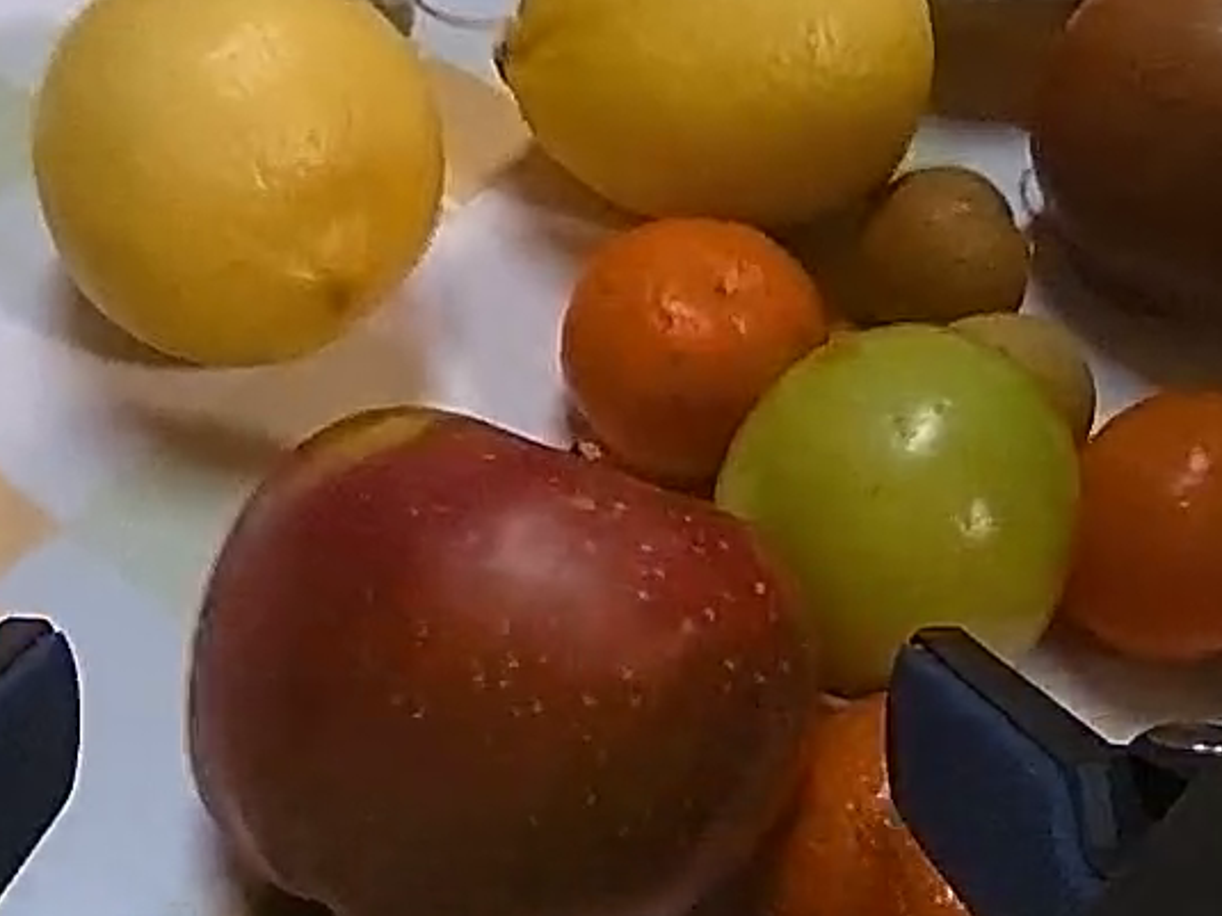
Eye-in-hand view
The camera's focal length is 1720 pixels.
How far should the jaws open to grab the yellow lemon located at (236, 145)?
about 5.7 cm
Please tell me the depth of the small orange located at (1200, 547) as seen from the camera.
about 20.7 cm
